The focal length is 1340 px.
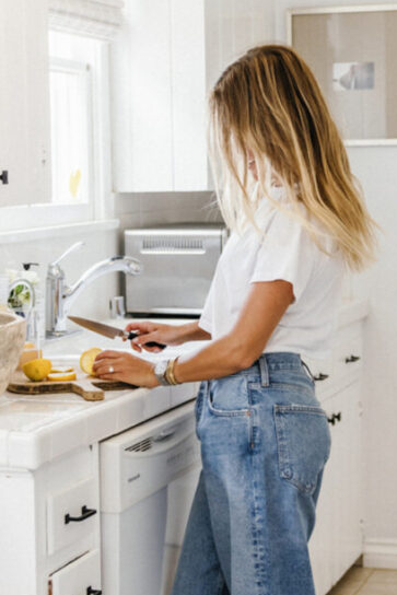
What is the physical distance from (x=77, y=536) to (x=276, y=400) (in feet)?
1.55

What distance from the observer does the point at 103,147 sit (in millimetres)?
3991

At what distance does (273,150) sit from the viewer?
8.59 feet

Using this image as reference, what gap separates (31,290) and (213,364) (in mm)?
820

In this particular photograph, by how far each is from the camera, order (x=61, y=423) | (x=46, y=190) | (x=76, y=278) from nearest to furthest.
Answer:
(x=61, y=423), (x=46, y=190), (x=76, y=278)

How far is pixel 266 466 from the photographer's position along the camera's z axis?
2.59 metres

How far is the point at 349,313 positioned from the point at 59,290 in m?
1.09

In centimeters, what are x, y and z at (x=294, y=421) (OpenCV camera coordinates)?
(19, 24, 263)

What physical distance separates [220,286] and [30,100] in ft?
1.96

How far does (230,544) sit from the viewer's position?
104 inches

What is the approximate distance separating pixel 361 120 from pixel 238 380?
2079 millimetres

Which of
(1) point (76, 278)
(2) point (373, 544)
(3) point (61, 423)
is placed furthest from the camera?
(2) point (373, 544)

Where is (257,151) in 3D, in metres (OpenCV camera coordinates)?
(0.12, -0.29, 2.62)

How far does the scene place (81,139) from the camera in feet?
12.8

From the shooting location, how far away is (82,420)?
95.6 inches

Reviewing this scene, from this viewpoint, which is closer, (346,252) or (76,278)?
(346,252)

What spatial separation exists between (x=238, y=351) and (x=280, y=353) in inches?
5.0

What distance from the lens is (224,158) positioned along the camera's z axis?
2.67 m

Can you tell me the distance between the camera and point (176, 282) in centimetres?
388

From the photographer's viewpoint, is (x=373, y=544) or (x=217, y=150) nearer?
(x=217, y=150)

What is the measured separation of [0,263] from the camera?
3346mm

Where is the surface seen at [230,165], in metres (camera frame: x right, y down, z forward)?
(0.06, -0.26, 2.66)

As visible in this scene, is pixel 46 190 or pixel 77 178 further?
pixel 77 178
